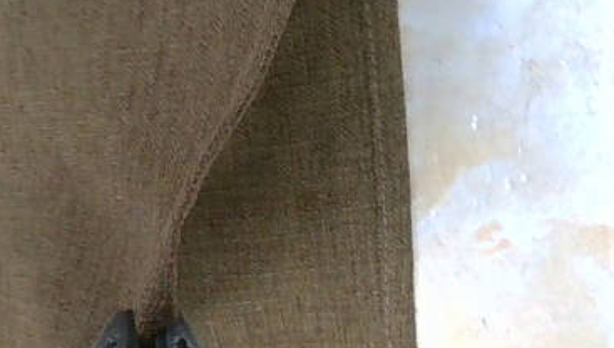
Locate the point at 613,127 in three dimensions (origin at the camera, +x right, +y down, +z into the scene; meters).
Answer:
(0.068, -0.010, 0.181)

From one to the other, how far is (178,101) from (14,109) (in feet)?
0.168

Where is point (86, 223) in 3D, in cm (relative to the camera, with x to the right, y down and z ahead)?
(-6.2, 1.4, 19.7)

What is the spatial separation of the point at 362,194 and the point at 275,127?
0.028m

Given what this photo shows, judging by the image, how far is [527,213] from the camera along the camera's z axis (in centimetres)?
18.8

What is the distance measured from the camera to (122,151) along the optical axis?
19.0cm

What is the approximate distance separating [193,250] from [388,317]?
56mm

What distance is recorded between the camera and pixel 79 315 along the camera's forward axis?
0.204 m

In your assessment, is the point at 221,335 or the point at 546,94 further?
the point at 221,335

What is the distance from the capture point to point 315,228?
0.635ft

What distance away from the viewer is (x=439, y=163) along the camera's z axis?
0.190m

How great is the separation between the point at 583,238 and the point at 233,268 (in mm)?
87

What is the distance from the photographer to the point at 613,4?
175 mm

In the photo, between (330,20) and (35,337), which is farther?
(35,337)

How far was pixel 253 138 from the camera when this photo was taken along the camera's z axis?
18.8 cm

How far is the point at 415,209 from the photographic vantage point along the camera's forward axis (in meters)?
0.193

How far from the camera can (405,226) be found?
0.193 metres

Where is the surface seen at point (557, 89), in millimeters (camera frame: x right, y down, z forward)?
(56, -19, 181)
